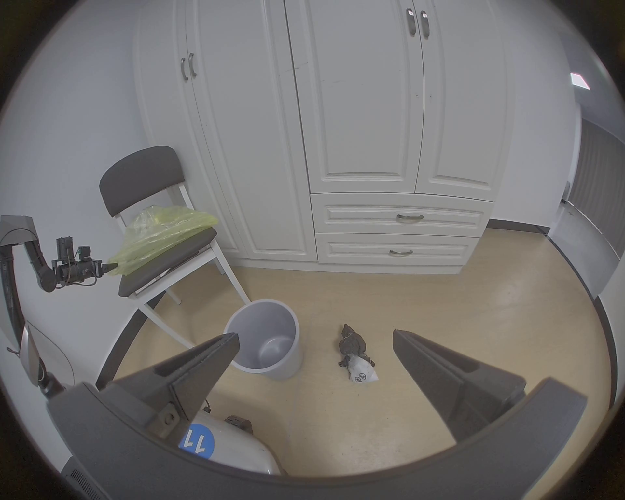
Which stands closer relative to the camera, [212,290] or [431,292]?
[431,292]

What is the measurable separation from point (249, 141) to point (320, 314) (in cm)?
75.8

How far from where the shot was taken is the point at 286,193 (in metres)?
0.653

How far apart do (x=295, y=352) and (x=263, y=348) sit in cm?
27.1

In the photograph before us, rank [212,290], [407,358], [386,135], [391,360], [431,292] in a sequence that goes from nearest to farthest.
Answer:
[407,358], [386,135], [391,360], [431,292], [212,290]

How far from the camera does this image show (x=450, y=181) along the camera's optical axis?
495 millimetres

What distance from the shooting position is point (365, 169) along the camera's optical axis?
21.33 inches

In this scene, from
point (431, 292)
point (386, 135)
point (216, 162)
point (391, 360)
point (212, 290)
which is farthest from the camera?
point (212, 290)

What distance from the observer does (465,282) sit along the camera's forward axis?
0.717m

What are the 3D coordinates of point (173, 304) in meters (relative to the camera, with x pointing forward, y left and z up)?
(0.822, 0.848, -0.328)

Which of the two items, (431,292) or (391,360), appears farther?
(431,292)

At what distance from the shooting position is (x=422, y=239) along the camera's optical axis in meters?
0.669

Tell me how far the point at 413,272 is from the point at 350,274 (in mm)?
344

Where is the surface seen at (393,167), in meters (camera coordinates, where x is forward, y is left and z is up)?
(0.519, -0.280, 0.287)

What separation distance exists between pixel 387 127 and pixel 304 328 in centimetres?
80.5

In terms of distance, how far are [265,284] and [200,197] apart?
0.566 meters

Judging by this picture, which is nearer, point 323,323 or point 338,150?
point 338,150

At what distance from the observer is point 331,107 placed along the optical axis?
1.407ft

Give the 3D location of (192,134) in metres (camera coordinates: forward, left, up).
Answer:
(0.522, 0.501, 0.481)

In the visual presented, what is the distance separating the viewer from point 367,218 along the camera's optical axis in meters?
0.658

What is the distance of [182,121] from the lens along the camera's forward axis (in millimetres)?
482

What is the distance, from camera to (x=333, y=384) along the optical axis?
48.7cm

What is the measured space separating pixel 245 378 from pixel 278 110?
95.8 centimetres
